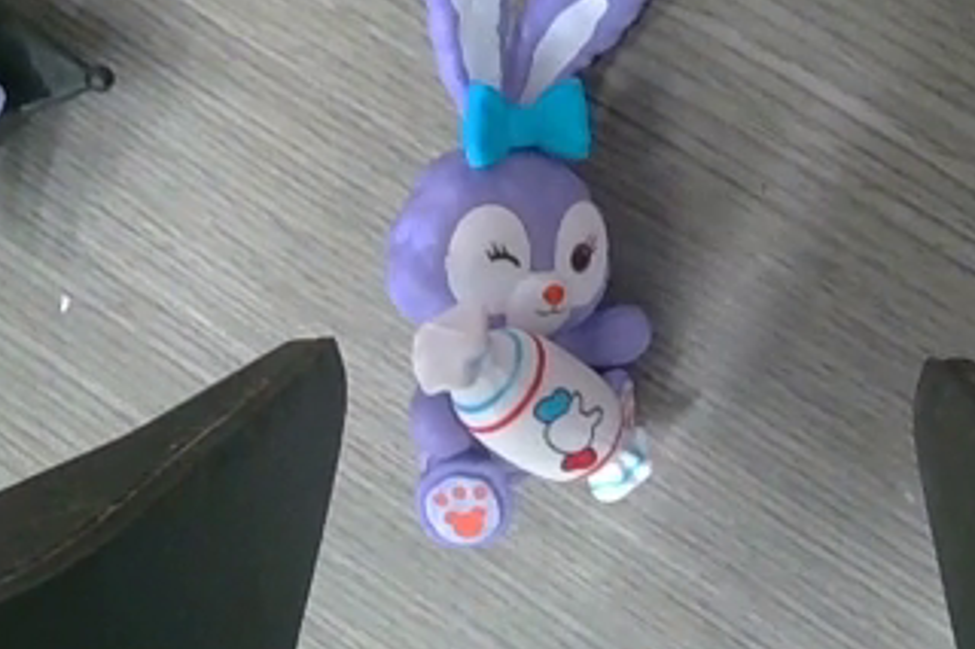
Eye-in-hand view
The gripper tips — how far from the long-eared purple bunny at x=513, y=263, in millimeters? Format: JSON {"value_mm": 32}
